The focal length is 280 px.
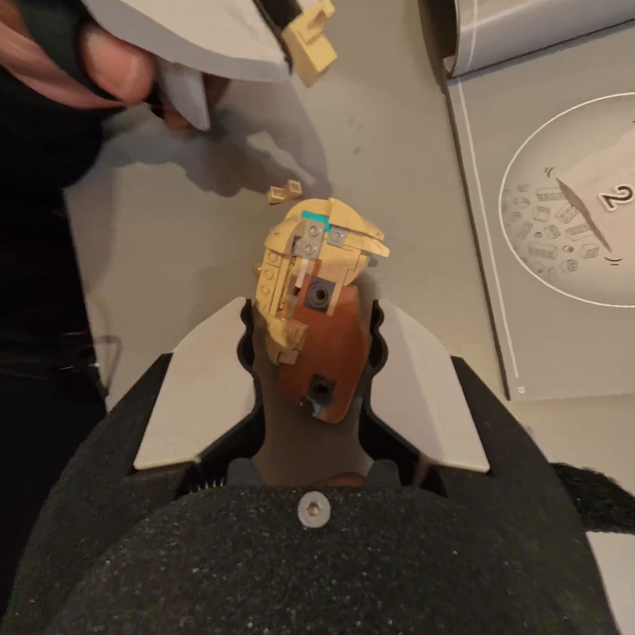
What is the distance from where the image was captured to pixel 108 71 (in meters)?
0.091

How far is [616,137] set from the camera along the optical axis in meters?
0.142

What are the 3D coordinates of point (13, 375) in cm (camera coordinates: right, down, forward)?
(-17.6, 3.3, 15.6)

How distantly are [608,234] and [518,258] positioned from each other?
0.040 m

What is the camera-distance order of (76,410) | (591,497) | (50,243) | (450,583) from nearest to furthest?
(450,583) < (591,497) < (76,410) < (50,243)

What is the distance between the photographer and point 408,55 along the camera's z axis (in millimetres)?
172

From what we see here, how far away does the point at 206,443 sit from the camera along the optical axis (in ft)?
0.208

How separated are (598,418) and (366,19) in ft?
0.877

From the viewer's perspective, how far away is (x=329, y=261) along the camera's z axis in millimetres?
125

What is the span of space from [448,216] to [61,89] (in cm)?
21.7

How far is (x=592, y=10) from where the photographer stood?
0.433 feet

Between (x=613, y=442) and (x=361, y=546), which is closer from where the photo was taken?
(x=361, y=546)

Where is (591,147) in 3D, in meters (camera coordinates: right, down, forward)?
(0.140, -0.087, 0.144)

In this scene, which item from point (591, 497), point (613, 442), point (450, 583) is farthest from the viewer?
point (613, 442)

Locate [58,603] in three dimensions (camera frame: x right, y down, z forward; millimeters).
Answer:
(-39, 43, 41)

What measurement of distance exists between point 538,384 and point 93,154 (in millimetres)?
338

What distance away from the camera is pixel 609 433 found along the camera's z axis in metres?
0.135

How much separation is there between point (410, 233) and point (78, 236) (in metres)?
0.248

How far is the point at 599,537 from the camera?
0.132m

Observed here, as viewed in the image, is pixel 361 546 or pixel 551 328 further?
pixel 551 328

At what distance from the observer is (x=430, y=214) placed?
6.34 inches

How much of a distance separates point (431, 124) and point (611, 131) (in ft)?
0.284
